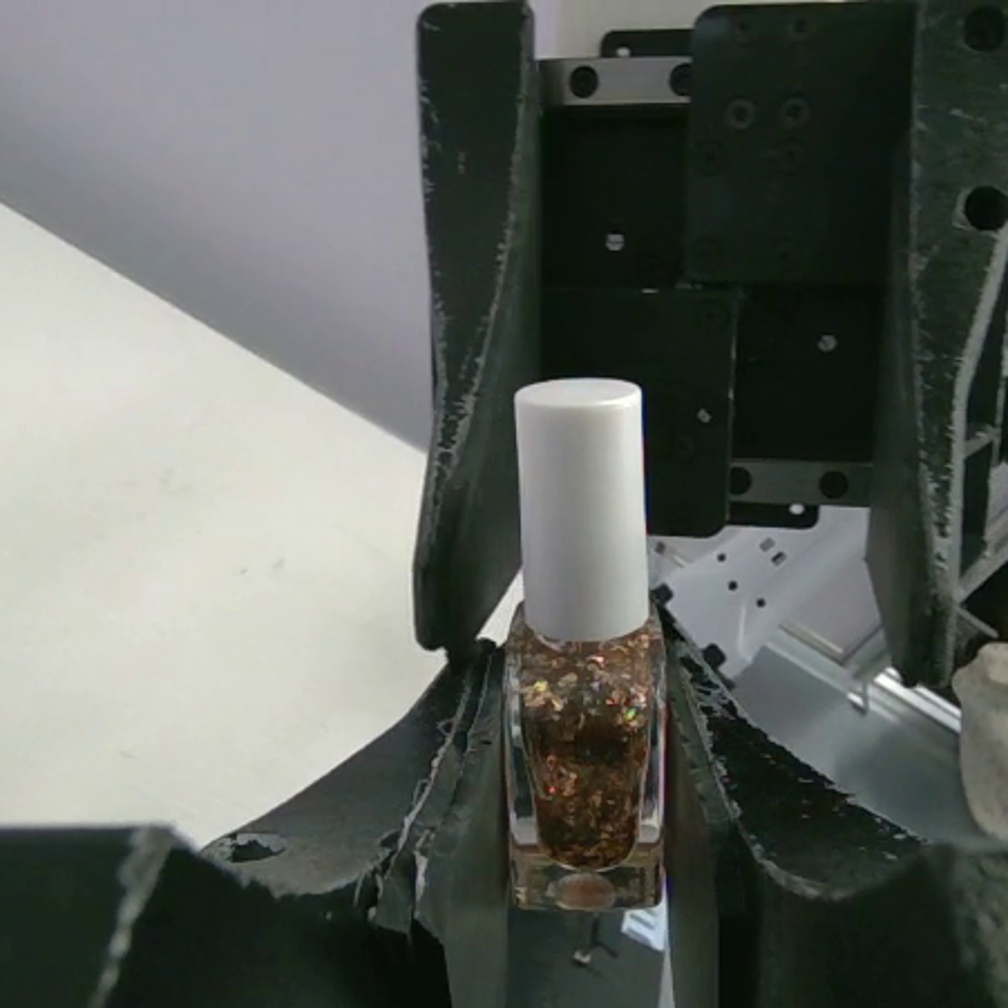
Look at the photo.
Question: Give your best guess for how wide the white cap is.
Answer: 16 millimetres

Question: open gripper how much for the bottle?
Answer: 21 millimetres

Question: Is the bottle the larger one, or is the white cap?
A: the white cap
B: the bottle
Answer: B

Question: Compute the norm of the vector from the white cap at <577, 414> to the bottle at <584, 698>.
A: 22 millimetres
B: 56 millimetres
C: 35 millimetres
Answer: C

